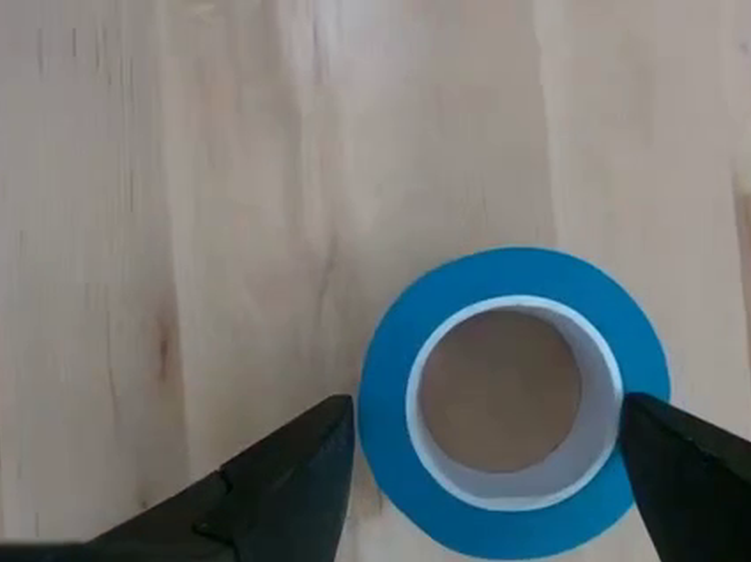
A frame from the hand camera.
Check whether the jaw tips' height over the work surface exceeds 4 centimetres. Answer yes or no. no
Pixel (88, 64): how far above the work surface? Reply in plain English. Its height is 0.0 centimetres.
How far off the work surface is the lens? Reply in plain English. The camera is at 12.7 centimetres.
